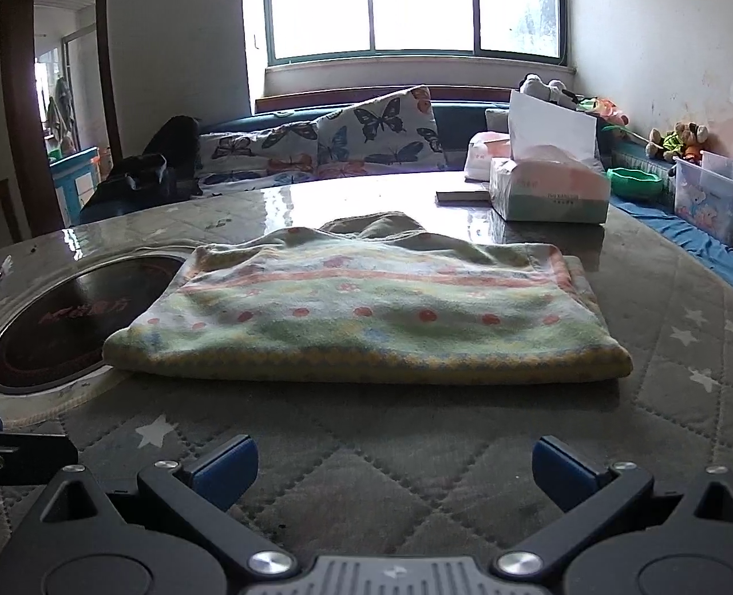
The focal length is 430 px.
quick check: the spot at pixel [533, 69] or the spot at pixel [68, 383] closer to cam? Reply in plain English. It's the spot at pixel [68, 383].
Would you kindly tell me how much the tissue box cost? Sorry, the photo can't tell me that.
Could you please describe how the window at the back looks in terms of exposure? Very bright and overexposed
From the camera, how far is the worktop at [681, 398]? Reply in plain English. I'd estimate 18.7 centimetres.
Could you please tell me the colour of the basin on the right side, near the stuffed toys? Green
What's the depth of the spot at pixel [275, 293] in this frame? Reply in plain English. I'd estimate 26.7 centimetres.
